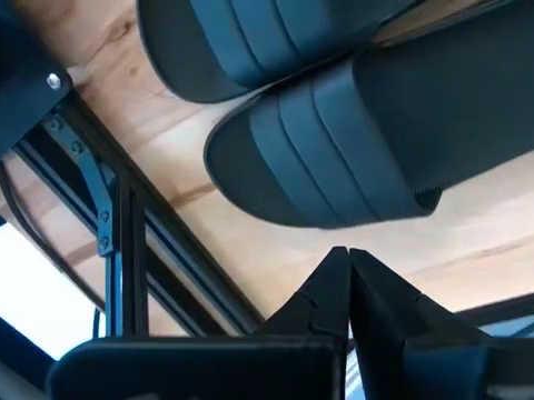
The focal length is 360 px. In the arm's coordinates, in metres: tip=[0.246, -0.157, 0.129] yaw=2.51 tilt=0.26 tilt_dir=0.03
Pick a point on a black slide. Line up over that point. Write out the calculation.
Black slide: pixel (504, 105)
Where the gripper would land: (377, 155)
Gap right in the image ≈ 0.065 m
Gap up in the image ≈ 0.021 m
Image right, in the arm's axes = (cos(yaw), sin(yaw)) = (cos(2.51), sin(2.51)) = (-0.807, 0.590)
Image up, in the arm's axes = (-sin(yaw), cos(yaw)) = (-0.590, -0.807)
Move = gap right × image right + gap up × image up = 0.065 × (-0.807, 0.590) + 0.021 × (-0.590, -0.807) = (-0.065, 0.021) m
Goal = tip + move = (0.246, -0.157) + (-0.065, 0.021) = (0.181, -0.136) m
Length of the move = √((-0.065)² + 0.021²) = 0.068 m
Lined up before the move (within 0.02 m)? 0.068 ≥ 0.02, so no
